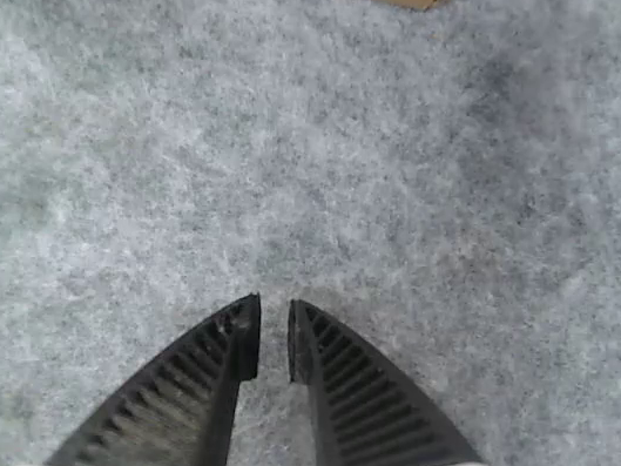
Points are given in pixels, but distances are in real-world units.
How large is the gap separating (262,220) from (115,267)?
41 millimetres

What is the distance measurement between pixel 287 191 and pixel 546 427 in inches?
3.92

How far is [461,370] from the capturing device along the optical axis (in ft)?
0.49

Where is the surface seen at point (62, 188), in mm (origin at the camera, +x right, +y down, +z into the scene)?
(-66, -12, 142)

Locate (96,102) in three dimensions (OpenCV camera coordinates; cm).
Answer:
(-5.9, -3.6, 14.6)

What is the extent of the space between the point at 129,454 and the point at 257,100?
0.331 feet

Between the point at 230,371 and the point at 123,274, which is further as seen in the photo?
the point at 123,274

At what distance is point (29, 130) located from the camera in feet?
0.47

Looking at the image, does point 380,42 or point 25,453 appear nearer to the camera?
point 25,453

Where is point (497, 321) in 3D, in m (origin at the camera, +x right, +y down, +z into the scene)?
(0.054, 0.025, 0.152)

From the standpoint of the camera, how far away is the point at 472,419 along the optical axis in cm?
14.8

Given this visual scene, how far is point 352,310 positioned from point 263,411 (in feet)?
0.12

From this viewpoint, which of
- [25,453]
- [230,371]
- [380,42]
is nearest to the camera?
[230,371]

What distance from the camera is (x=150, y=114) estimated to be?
0.483 feet

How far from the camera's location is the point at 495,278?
0.15m

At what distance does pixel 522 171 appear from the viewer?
0.16 metres

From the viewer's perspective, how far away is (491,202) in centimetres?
15.5

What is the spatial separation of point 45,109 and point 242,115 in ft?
0.17

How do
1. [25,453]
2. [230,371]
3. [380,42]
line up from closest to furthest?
[230,371] < [25,453] < [380,42]

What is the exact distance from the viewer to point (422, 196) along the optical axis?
0.15 m

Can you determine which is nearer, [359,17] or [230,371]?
[230,371]

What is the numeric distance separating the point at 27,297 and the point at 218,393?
2.78 inches

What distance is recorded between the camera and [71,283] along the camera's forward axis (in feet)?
0.46
